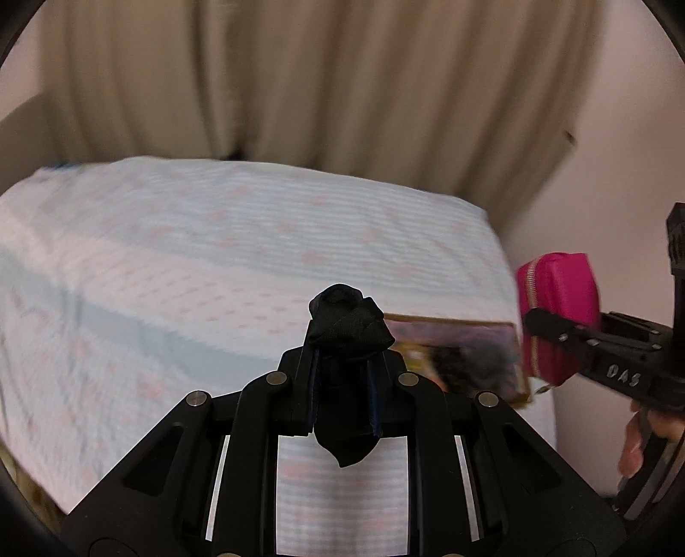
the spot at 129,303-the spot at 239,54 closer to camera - the spot at 129,303
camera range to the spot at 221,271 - 50.4 centimeters
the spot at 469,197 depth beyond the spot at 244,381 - 48.6 centimeters
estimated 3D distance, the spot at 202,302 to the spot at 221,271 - 8.1 centimeters
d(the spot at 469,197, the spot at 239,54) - 89.0 centimeters
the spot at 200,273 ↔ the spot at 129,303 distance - 17.3 centimeters
